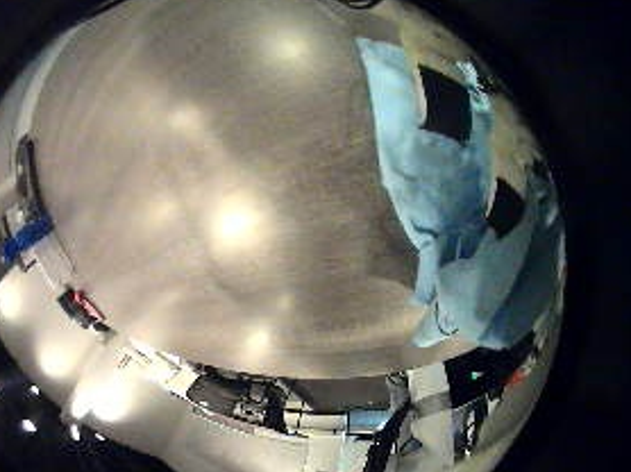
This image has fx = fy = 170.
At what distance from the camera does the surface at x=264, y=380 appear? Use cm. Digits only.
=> 112.4
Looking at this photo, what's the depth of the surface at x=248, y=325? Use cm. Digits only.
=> 18.9
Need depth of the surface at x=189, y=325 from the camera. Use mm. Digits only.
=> 206
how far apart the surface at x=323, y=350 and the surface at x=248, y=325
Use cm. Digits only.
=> 11.0
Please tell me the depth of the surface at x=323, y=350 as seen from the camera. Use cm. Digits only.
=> 20.4
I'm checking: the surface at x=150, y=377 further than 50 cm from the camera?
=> yes
